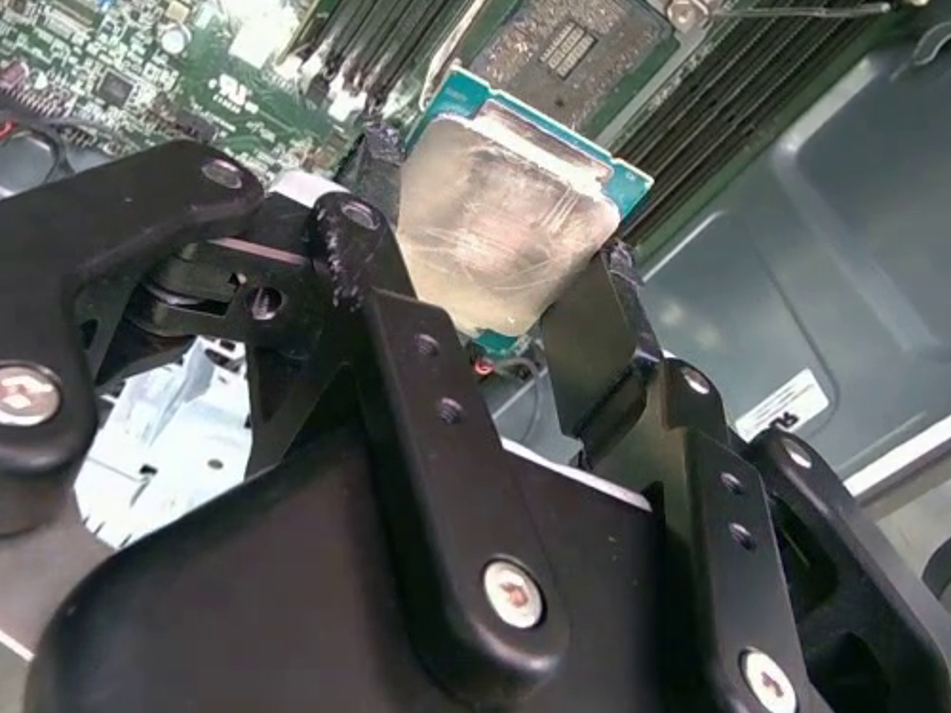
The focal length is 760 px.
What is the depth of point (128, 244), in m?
0.08
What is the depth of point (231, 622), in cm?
5.6
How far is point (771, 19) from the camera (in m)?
0.27
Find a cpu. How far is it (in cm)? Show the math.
Location: (508, 208)
Endpoints: (403, 163), (579, 269)
Size in pixels = √((579 - 403)² + (269 - 163)²) = 205 px
Actual size ≈ 4.1 cm
Distance from the camera = focal length × actual size / size in pixels = 760 × 4.1 / 205 = 15.2 cm
